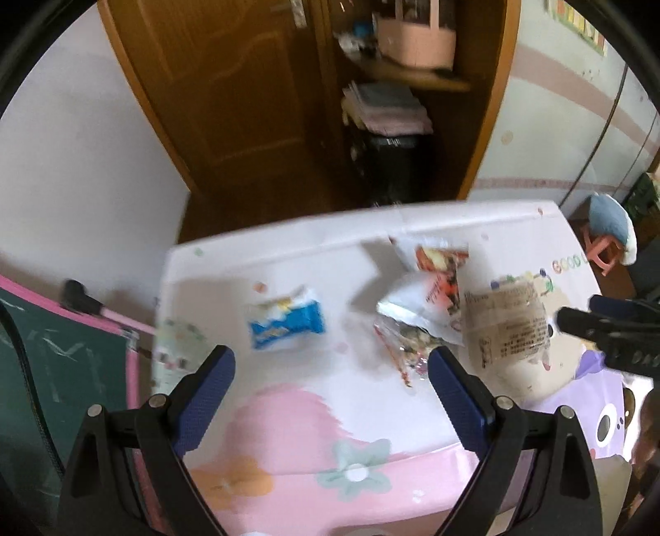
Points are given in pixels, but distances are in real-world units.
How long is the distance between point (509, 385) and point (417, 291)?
0.514 feet

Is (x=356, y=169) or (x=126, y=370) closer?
(x=126, y=370)

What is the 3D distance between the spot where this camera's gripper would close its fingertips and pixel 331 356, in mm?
119

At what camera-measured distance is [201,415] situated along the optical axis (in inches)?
2.89

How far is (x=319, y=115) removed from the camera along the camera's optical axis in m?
1.07

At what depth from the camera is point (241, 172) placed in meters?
1.30

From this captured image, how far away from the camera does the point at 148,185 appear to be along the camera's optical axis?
2.918 ft

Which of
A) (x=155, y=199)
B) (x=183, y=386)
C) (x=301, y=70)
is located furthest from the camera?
(x=155, y=199)

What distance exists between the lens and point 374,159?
0.90 m

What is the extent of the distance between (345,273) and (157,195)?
45.54 inches

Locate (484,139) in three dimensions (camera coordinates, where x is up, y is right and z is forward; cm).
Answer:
(41.5, 46.5, 56.5)

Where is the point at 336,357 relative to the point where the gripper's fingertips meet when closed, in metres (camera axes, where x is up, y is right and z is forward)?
(-0.042, 0.008, 0.111)

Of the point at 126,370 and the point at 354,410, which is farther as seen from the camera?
the point at 126,370

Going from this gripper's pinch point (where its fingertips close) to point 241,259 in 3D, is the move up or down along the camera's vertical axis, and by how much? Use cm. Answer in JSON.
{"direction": "up", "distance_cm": 6.0}

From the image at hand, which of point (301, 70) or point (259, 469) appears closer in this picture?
point (259, 469)

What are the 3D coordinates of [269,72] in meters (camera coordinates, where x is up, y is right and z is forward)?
(0.907, -0.256, 0.815)

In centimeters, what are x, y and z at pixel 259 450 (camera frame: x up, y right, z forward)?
(-17.0, -6.8, 20.4)

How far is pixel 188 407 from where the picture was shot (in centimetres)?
6.6

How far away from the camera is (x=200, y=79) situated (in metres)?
0.76

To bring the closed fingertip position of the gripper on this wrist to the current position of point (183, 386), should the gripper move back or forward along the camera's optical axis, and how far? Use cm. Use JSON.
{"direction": "back", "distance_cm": 5.6}

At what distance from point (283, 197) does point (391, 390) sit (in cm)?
119.7

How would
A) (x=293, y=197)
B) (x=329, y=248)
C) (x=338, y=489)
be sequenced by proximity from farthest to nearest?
(x=293, y=197) > (x=329, y=248) > (x=338, y=489)

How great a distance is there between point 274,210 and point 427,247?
1.10m

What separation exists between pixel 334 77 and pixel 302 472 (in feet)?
4.20

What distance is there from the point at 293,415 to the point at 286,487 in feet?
0.27

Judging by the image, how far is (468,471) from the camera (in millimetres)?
169

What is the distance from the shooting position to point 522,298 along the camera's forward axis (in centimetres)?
20.0
